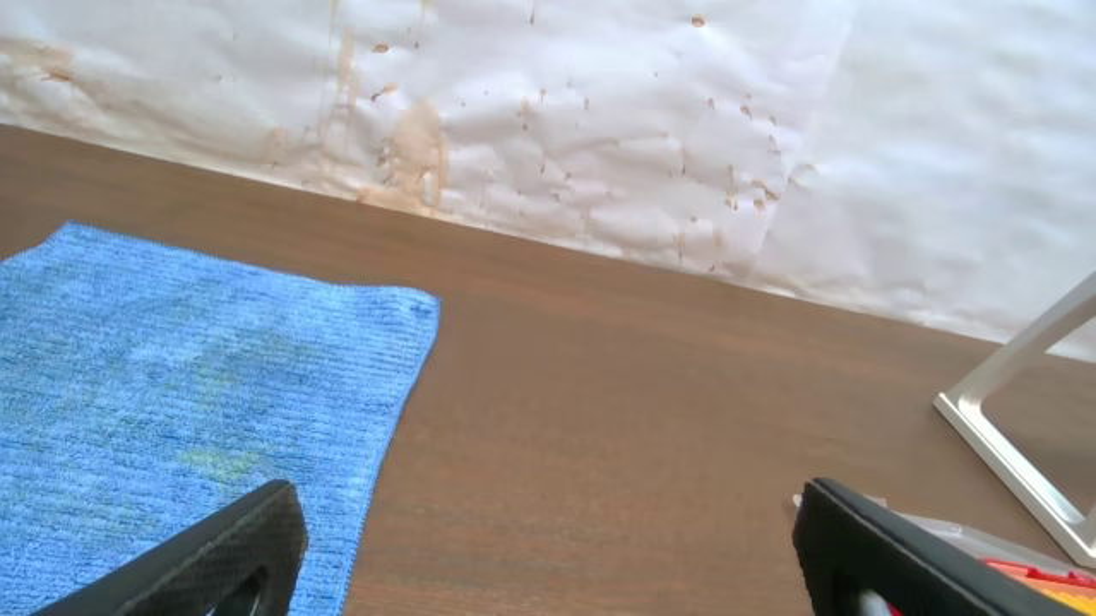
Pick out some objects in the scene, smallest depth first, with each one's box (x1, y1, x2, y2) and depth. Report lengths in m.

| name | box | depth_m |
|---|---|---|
| blue cloth | [0, 224, 440, 616] | 0.308 |
| silver metal stand | [933, 274, 1096, 566] | 0.396 |

